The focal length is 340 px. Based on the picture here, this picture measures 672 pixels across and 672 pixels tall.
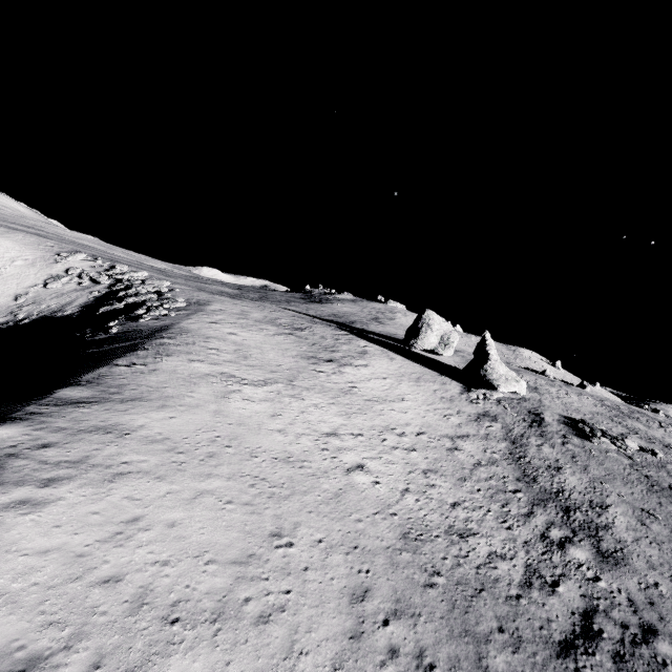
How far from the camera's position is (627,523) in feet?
68.6

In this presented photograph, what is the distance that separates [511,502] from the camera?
20.6m

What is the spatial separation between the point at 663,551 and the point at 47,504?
29.4 meters

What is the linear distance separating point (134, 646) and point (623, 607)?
19294 millimetres

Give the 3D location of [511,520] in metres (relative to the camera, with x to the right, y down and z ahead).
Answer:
(9.99, 10.47, 19.09)

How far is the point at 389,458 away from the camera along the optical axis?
2130 centimetres

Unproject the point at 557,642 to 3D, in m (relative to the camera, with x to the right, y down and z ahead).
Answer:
(8.12, 11.24, 12.34)

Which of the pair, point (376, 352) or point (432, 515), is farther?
point (376, 352)

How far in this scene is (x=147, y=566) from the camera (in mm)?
9586

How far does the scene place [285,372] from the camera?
2784 centimetres

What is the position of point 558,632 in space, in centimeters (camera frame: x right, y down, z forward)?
(844, 1127, 1277)

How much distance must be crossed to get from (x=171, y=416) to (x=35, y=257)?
52.2 meters

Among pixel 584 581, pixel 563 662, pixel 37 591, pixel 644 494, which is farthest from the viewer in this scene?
pixel 644 494

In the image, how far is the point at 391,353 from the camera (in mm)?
44062

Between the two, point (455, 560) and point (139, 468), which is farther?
point (455, 560)

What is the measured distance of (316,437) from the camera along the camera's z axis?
812 inches

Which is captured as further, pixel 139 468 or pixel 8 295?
pixel 8 295

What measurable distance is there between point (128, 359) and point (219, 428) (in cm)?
860

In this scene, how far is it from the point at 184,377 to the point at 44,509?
11.4 m

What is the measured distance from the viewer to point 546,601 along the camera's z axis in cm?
1420

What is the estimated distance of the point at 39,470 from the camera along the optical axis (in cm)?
1113

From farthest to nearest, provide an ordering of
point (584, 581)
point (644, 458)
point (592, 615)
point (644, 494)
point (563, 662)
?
point (644, 458), point (644, 494), point (584, 581), point (592, 615), point (563, 662)

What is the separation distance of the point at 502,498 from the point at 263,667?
17.5 metres
